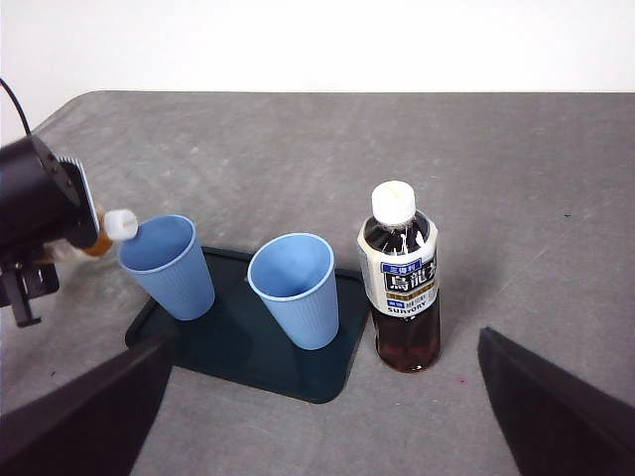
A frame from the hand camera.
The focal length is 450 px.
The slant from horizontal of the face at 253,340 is 1°.
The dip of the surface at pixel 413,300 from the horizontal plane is 90°.
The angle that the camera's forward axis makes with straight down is 44°.
